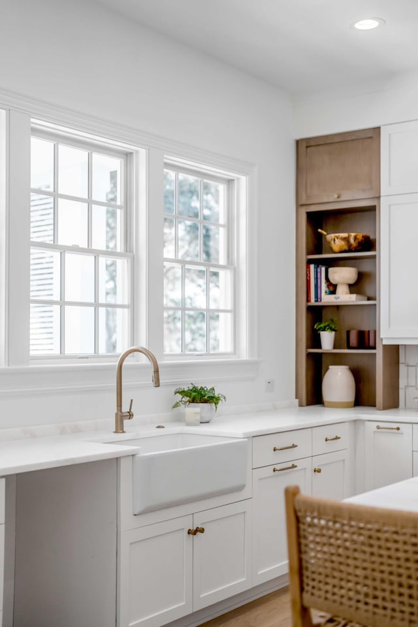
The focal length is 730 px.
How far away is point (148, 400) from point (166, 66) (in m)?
1.77

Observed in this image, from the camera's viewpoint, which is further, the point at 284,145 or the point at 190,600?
the point at 284,145

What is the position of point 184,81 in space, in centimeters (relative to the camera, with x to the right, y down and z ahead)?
(-13, -127, 402)

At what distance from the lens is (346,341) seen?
5027 mm

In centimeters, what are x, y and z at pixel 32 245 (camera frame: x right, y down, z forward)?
(-79, -30, 329)

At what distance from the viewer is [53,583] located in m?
2.93

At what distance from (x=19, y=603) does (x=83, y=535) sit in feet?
1.35

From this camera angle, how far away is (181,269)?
4168 millimetres

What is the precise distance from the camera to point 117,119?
3.60 m

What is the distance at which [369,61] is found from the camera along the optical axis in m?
4.30

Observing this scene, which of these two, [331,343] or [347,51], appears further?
[331,343]

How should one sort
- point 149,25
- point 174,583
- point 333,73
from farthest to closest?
point 333,73, point 149,25, point 174,583

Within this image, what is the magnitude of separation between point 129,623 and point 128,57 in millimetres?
2618

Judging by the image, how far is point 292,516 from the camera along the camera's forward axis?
4.61 feet

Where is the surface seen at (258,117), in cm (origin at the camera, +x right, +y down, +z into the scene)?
(31, -123, 460)

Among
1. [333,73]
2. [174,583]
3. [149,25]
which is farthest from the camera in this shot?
[333,73]

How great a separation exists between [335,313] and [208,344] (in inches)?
47.5

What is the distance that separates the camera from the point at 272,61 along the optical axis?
4.30 m

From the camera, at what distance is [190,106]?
4055 mm

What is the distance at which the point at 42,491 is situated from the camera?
2.97 meters

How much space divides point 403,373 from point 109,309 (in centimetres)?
218

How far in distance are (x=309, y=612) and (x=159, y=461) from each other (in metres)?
1.48
